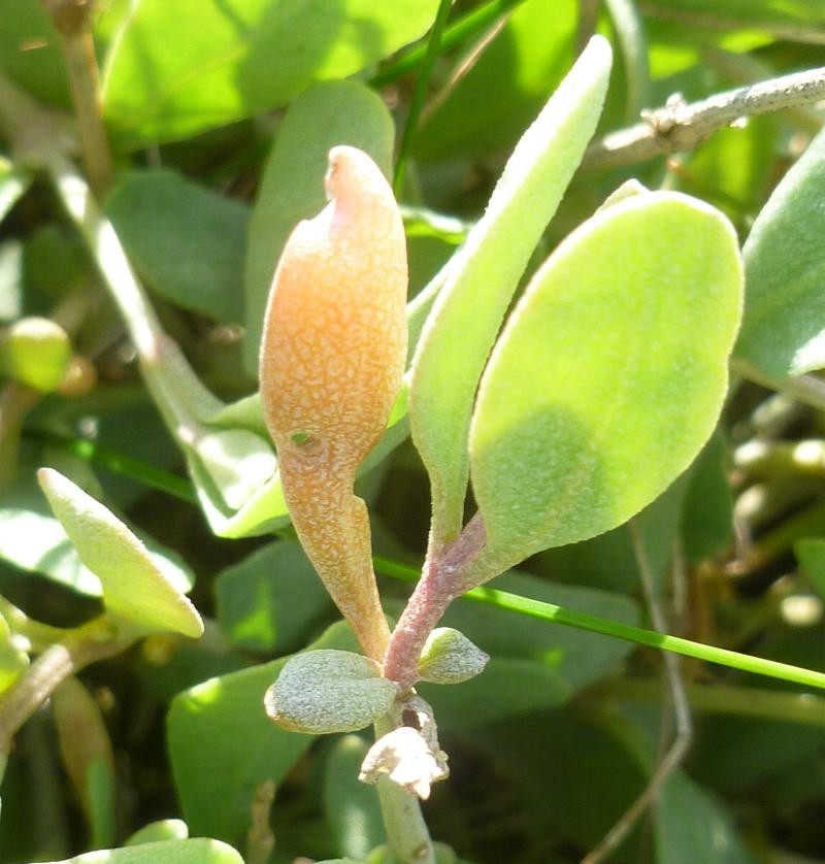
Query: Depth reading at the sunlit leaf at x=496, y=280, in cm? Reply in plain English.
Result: The sunlit leaf at x=496, y=280 appears at a camera distance of 7.8 cm.
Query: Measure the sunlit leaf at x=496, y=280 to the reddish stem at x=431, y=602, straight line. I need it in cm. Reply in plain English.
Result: From the sunlit leaf at x=496, y=280 to the reddish stem at x=431, y=602 it is 1.7 cm.
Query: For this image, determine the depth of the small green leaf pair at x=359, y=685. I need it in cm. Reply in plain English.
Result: From the lens, the small green leaf pair at x=359, y=685 is about 8.2 cm away.
